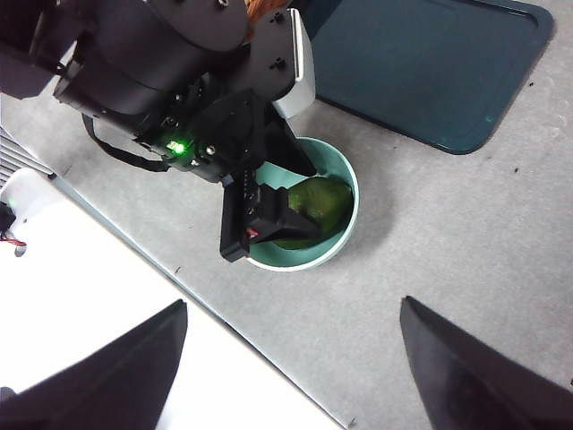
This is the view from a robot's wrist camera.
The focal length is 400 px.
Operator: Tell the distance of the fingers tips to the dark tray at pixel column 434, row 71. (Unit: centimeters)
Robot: 34 centimeters
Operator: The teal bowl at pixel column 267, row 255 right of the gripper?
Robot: no
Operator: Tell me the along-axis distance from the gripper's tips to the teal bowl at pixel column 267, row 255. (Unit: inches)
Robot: 8 inches
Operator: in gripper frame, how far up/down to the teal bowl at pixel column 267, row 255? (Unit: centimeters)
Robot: down 9 centimeters
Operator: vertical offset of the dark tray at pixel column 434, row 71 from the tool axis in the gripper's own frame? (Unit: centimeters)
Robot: up 6 centimeters
